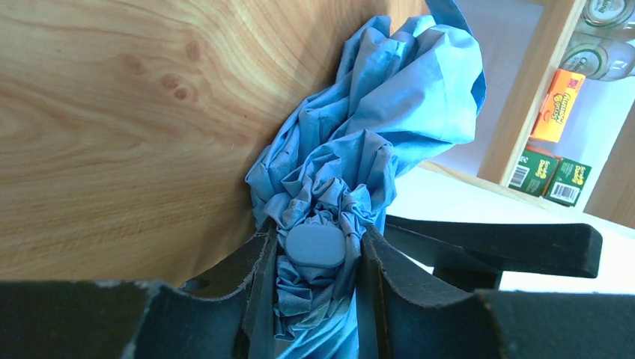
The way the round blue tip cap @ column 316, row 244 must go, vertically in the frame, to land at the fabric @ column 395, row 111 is up.
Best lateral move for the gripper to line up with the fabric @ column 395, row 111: right.
